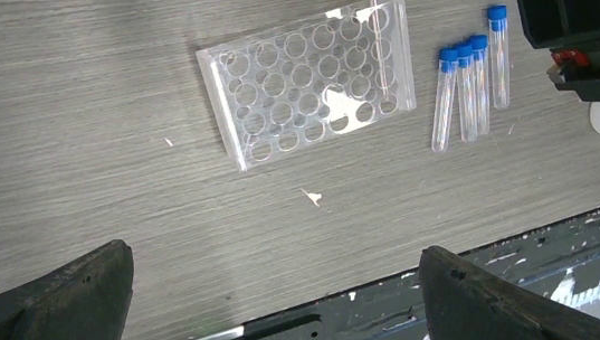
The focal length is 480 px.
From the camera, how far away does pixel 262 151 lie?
336 millimetres

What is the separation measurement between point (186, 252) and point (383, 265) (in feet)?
0.595

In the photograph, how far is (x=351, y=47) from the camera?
1.097ft

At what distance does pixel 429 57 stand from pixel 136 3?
215 millimetres

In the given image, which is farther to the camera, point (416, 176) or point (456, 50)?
point (416, 176)

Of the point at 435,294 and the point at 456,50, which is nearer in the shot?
the point at 435,294

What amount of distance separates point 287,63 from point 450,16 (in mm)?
136

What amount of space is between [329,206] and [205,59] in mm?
156

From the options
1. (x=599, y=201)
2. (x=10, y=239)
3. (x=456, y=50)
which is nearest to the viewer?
(x=10, y=239)

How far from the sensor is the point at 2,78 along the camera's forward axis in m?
0.271

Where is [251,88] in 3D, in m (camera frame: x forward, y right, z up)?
(0.321, -0.032, 0.053)

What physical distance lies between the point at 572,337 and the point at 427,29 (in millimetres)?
323

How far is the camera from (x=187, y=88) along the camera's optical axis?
1.029 feet

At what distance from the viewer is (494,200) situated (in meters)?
0.459

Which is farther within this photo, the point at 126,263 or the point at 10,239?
the point at 10,239

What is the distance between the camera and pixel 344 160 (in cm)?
38.0

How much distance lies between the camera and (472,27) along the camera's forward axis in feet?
1.245

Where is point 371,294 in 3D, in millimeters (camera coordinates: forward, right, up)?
(442, 65, -115)

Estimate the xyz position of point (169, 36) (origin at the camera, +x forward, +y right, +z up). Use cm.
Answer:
(29.8, -8.1, 8.2)

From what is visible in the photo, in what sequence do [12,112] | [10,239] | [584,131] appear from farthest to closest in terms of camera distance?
[584,131]
[10,239]
[12,112]

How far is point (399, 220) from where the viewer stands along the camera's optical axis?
42.4 centimetres

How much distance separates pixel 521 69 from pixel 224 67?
0.258m

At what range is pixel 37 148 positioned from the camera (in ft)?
0.955
